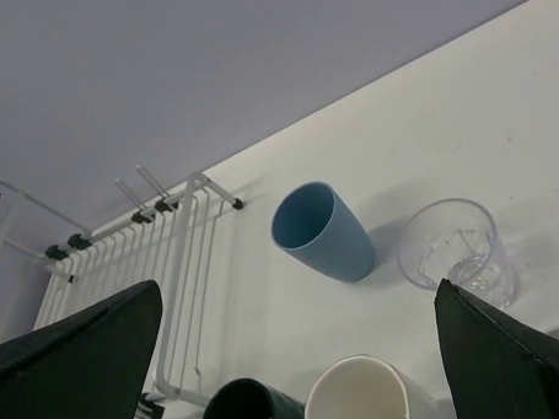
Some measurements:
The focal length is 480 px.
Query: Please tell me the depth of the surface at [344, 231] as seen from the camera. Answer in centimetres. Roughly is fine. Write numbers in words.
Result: forty-six centimetres
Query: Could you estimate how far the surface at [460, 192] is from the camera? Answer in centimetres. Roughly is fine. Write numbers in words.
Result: fifty centimetres
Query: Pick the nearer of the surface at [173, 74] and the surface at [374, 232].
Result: the surface at [374, 232]
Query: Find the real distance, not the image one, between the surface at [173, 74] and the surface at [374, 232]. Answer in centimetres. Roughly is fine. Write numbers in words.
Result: thirty-seven centimetres
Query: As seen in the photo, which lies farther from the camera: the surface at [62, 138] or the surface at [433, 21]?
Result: the surface at [62, 138]
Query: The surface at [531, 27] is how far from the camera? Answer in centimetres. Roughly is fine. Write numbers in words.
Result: fifty-six centimetres
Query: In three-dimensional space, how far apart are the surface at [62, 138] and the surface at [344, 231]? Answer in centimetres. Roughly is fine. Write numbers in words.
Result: fifty-five centimetres
